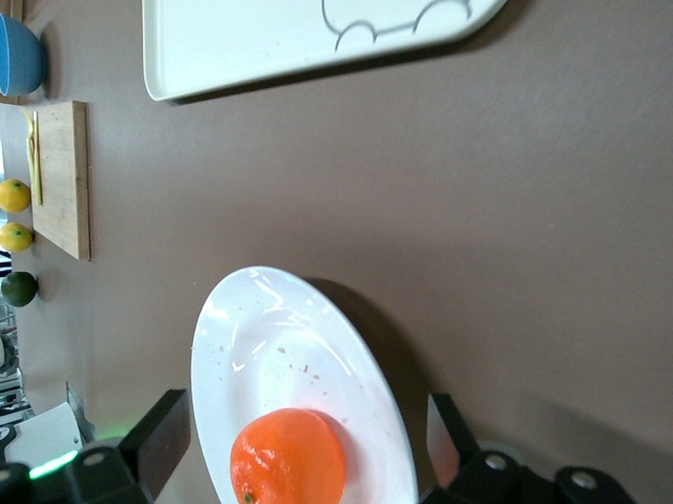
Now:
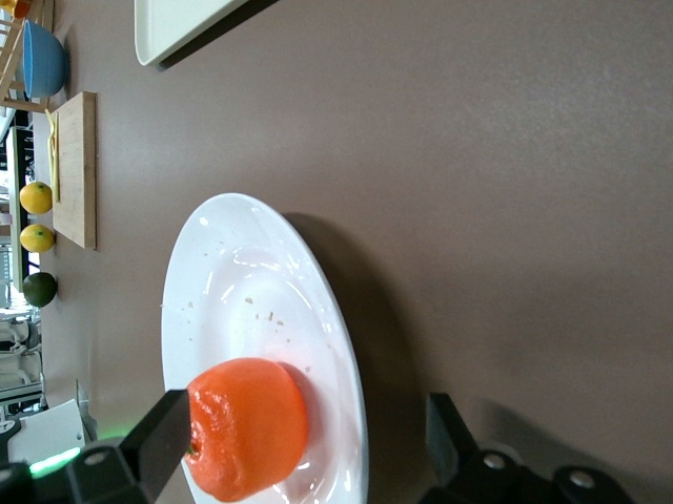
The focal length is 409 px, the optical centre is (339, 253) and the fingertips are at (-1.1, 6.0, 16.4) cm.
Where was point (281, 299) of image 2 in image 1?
[316, 356]
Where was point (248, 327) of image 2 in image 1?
[281, 373]
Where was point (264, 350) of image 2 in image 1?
[299, 397]
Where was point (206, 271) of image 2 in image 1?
[239, 322]
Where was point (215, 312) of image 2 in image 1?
[246, 356]
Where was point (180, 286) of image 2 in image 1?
[211, 331]
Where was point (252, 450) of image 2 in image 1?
[306, 499]
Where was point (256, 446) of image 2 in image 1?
[309, 496]
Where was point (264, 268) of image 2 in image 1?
[299, 326]
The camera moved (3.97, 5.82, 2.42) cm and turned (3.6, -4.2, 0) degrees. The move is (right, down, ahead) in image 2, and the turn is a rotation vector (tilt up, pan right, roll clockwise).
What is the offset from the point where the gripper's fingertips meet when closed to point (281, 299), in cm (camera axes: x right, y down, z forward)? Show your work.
Match in image 1: (316, 356)
Lens distortion: small
Without the rotation = (316, 356) rotated by (-3.6, 4.2, 0) degrees = (346, 384)
Disparity in y = 384 − 299 = 85 px
Pixels from centre = 384 − 253 = 131 px
Depth = (focal length × move down − pixels from centre × move ahead) ÷ disparity = (409 × 5.82 − 131 × 2.42) ÷ 85 = (2380.38 − 317.02) ÷ 85 = 2063.36 ÷ 85 = 24.3 cm
Right of the camera = (x − centre x) × depth ÷ focal length = (281 − 339) × 24.3 ÷ 409 = -3.4 cm
Down from the camera = (y − centre y) × depth ÷ focal length = (299 − 253) × 24.3 ÷ 409 = 2.7 cm
From the fingertips = (right, down, depth) − fingertips = (-3.4, 2.7, 24.3) − (-1.1, 6.0, 16.4) = (-2.3, -3.3, 7.9) cm
If I closed now, would that point be between the fingertips? no
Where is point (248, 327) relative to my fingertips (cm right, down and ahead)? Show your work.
Match in image 1: (281, 373)
Lens distortion: small
Without the rotation = (281, 373) rotated by (-3.6, 4.2, 0) degrees = (310, 400)
Disparity in y = 400 − 327 = 73 px
Pixels from centre = 400 − 253 = 147 px
Depth = (focal length × move down − pixels from centre × move ahead) ÷ disparity = (409 × 5.82 − 147 × 2.42) ÷ 73 = (2380.38 − 355.74) ÷ 73 = 2024.64 ÷ 73 = 27.7 cm
Right of the camera = (x − centre x) × depth ÷ focal length = (248 − 339) × 27.7 ÷ 409 = -6.2 cm
Down from the camera = (y − centre y) × depth ÷ focal length = (327 − 253) × 27.7 ÷ 409 = 5.0 cm
From the fingertips = (right, down, depth) − fingertips = (-6.2, 5.0, 27.7) − (-1.1, 6.0, 16.4) = (-5.1, -1.0, 11.3) cm
If I closed now, would that point be between the fingertips? no
